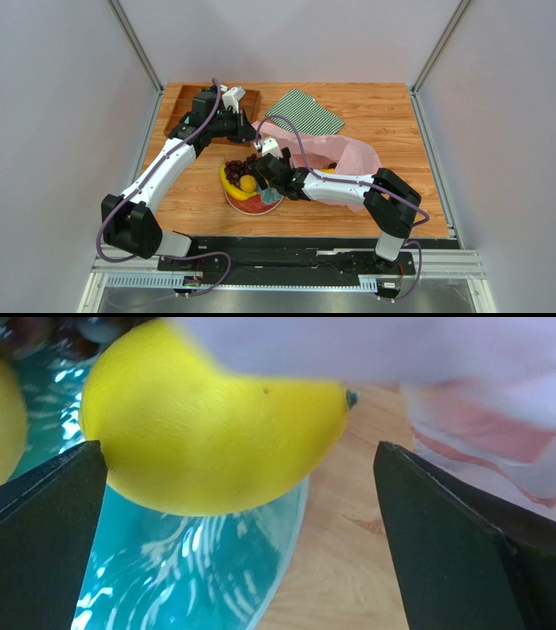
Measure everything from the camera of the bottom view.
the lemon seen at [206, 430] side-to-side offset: 0.9cm to the left.
